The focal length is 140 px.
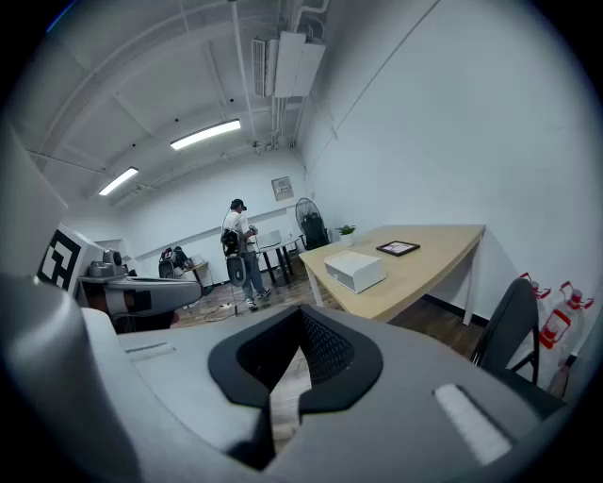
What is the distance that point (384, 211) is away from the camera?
4.591 feet

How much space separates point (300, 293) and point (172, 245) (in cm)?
371.2

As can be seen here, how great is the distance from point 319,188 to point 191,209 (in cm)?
331.7

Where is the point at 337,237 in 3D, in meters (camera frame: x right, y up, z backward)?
(0.725, -0.004, -2.881)

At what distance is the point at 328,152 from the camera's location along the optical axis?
2.138 metres

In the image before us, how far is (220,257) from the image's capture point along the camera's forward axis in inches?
134.07

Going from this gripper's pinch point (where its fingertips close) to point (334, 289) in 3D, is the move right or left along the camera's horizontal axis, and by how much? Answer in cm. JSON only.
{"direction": "right", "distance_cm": 13.4}

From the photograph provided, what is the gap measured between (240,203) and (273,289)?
1625 mm

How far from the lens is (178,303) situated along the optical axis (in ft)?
0.362

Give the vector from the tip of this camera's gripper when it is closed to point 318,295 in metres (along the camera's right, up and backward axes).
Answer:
(0.164, -0.512, -1.199)

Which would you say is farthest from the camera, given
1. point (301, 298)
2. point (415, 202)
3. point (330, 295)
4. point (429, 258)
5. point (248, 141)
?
point (248, 141)

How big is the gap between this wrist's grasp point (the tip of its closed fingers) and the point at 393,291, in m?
0.426

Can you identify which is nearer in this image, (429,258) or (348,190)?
(429,258)

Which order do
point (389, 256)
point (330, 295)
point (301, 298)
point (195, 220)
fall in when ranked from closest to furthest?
point (389, 256) → point (330, 295) → point (301, 298) → point (195, 220)

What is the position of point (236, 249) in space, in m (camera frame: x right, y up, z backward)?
(-1.067, -0.200, -2.154)

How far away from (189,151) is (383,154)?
12.464ft

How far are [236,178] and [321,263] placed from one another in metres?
3.465

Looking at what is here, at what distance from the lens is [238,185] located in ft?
10.976

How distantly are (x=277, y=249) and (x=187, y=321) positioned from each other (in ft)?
6.796

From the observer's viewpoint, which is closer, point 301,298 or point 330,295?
point 330,295

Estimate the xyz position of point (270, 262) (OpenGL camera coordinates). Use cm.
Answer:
(-77.4, -62.6, -339.0)

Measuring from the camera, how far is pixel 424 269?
0.428 m

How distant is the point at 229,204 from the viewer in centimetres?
334.0

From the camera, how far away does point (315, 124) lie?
7.142 feet

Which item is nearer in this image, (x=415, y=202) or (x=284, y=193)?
(x=415, y=202)

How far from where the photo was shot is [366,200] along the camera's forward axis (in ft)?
5.451

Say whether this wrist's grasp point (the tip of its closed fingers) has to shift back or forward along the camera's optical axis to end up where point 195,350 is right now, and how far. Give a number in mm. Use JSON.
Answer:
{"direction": "back", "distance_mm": 68}
